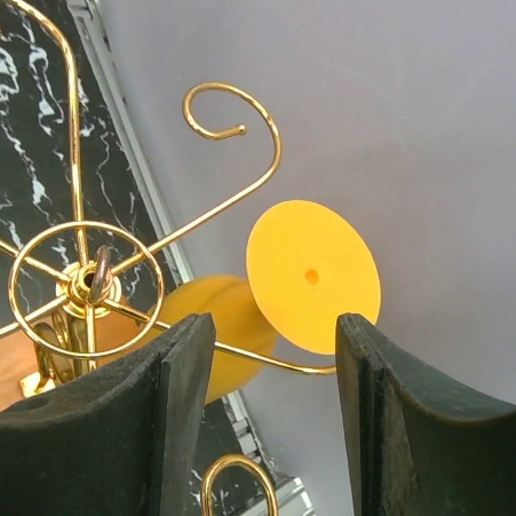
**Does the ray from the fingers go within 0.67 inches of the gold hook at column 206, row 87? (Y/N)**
N

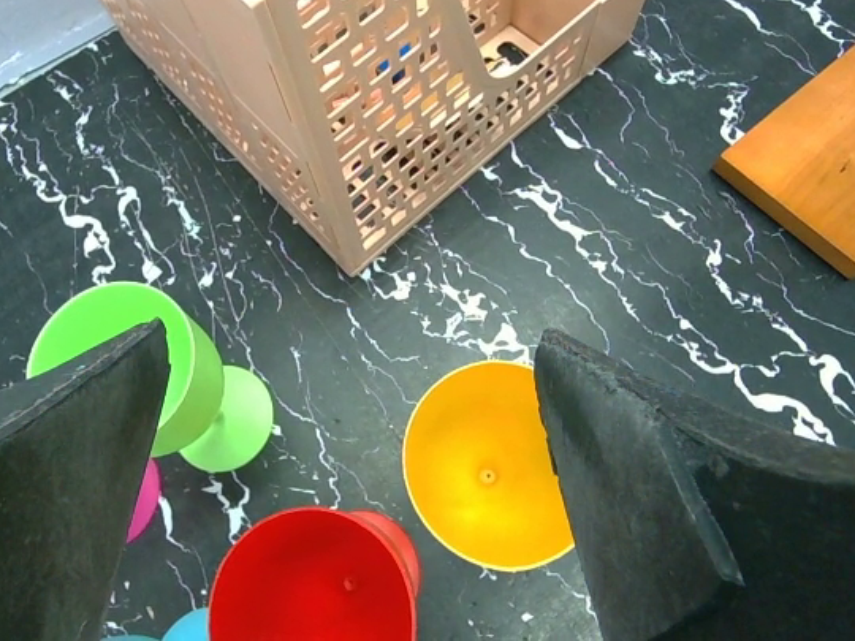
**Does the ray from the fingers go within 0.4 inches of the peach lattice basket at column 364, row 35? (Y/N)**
N

